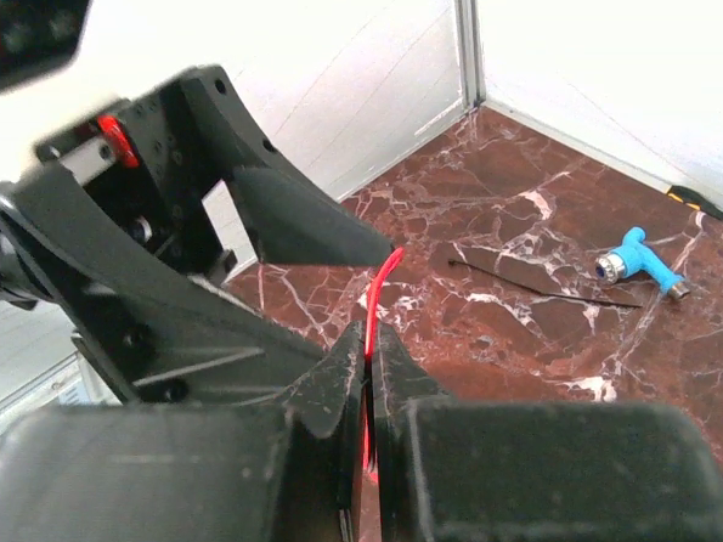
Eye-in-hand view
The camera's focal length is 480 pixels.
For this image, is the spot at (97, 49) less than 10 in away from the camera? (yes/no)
no
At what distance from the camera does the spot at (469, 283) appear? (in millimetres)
633 mm
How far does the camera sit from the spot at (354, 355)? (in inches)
4.3 in
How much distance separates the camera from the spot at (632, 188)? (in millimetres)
660 mm
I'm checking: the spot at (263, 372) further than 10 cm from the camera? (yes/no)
yes
